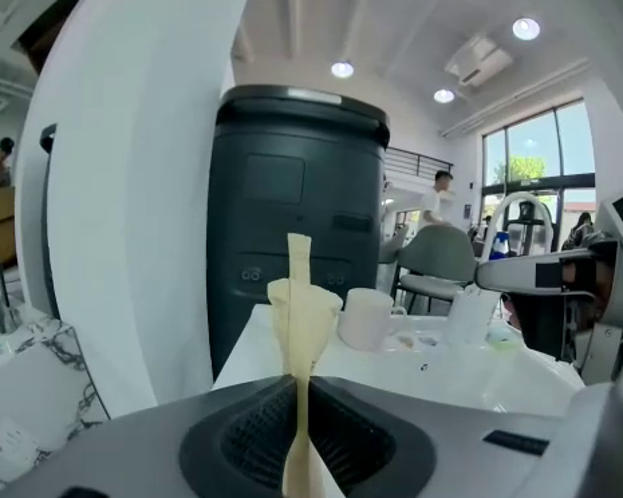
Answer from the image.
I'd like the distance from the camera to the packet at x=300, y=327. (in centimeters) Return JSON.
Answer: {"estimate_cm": 10.8}
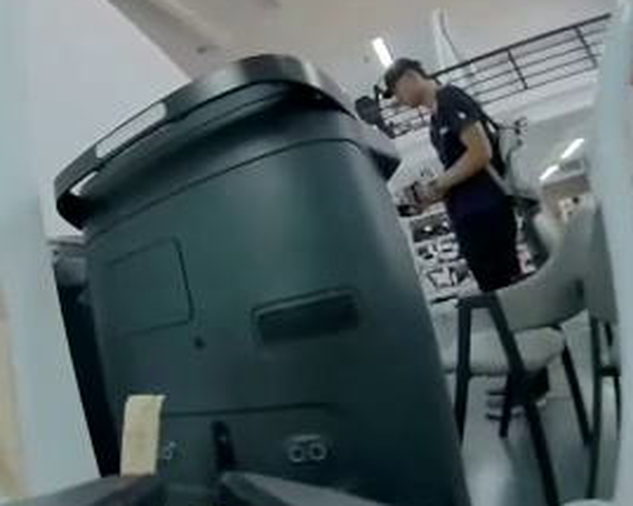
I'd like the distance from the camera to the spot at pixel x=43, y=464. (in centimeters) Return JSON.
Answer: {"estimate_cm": 34.3}
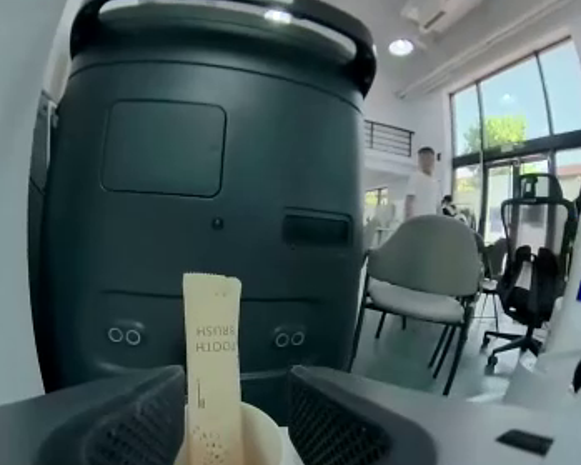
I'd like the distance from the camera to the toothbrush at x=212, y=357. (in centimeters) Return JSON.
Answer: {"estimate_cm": 15.9}
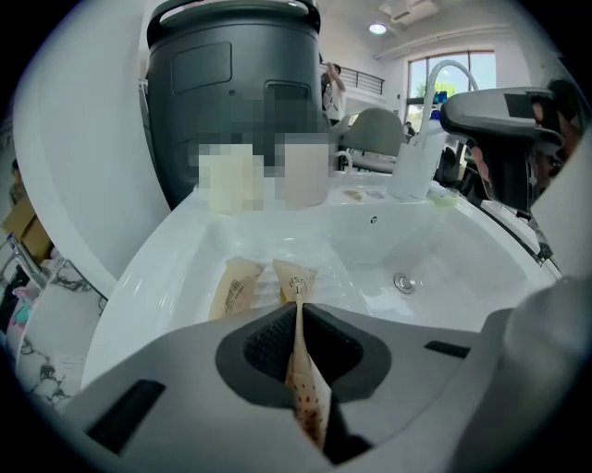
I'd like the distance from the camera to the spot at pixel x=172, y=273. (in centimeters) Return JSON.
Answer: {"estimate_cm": 10.6}
